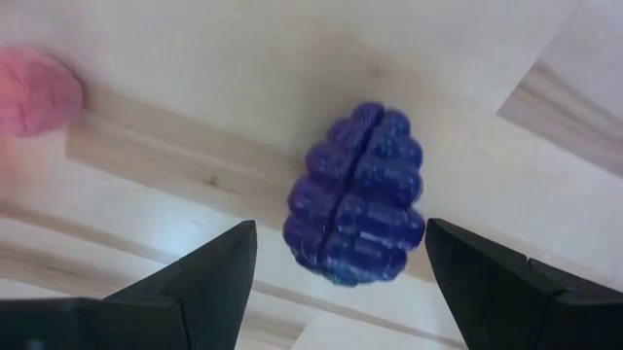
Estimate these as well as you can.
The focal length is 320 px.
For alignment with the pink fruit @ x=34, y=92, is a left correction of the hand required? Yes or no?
yes
